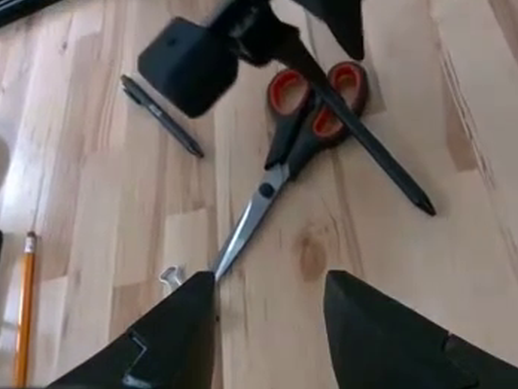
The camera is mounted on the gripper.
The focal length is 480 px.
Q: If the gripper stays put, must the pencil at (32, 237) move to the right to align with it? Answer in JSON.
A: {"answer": true}
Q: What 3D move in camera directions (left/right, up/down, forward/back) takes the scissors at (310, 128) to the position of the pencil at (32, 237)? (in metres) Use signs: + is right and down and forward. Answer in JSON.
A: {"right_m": -0.232, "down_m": 0.083, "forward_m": 0.067}
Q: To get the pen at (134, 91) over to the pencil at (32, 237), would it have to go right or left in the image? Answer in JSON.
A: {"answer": "left"}
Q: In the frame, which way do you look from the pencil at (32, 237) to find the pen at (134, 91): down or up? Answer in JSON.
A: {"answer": "up"}
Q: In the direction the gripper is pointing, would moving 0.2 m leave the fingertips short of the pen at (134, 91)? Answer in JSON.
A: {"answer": true}
